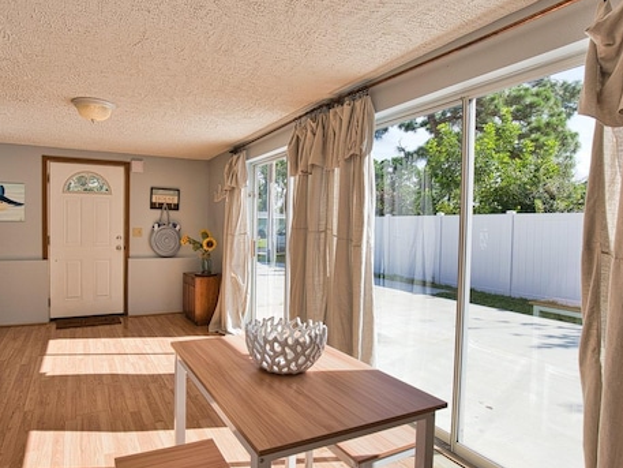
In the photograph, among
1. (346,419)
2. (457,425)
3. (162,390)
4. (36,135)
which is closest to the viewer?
(346,419)

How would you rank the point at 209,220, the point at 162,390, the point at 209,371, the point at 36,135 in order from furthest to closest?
the point at 209,220 → the point at 36,135 → the point at 162,390 → the point at 209,371

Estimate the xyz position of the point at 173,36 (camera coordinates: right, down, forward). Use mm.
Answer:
(-686, -978, 1937)

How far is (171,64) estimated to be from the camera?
90.0 inches

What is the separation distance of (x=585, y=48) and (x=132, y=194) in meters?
4.99

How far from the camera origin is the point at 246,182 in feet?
15.0

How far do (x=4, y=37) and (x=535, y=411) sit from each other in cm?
316

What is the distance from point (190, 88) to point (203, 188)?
10.8 feet

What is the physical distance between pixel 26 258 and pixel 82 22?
4.03 metres

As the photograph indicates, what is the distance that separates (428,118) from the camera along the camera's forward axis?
2.52m

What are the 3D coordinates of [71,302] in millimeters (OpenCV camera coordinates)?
(-3141, 891, 4937)

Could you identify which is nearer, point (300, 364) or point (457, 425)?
point (300, 364)

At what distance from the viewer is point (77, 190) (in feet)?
16.2

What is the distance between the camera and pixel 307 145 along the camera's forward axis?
311cm

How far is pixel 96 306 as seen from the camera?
511cm

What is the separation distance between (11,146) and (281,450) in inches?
210

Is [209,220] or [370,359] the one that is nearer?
[370,359]

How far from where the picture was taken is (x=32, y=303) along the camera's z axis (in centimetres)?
462

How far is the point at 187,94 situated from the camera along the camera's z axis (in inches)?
112

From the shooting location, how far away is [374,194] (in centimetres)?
265

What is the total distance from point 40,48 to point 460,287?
8.47 ft

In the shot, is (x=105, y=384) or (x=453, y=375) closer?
(x=453, y=375)

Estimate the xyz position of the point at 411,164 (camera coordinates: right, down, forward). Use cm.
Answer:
(60, -43, 262)
